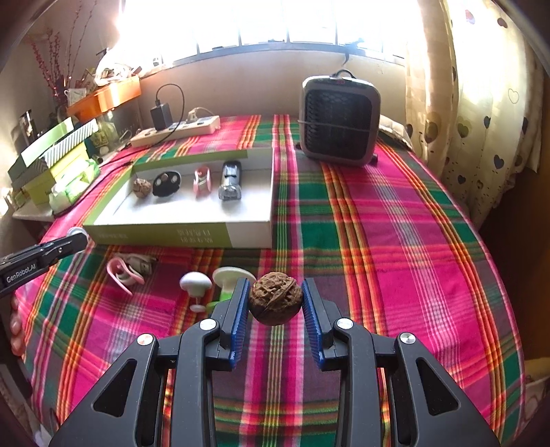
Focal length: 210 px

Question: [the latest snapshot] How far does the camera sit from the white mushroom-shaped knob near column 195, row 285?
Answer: 152 mm.

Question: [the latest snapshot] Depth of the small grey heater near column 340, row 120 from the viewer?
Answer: 253 mm.

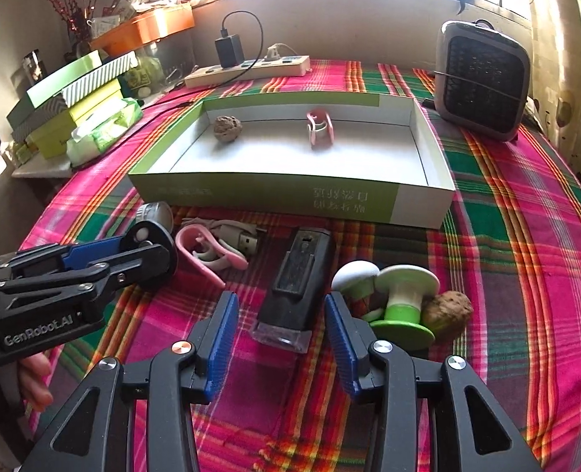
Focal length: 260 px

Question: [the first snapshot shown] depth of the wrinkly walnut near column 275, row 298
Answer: 103 mm.

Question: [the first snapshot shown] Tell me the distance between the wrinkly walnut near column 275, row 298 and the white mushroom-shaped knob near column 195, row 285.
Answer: 79 mm.

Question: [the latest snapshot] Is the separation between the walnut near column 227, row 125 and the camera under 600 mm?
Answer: Yes.

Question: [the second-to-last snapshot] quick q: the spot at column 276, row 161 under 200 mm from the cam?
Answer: No.

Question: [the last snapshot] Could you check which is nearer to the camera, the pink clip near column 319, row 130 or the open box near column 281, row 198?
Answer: The open box.

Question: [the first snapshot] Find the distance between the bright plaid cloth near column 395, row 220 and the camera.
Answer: 220 mm.

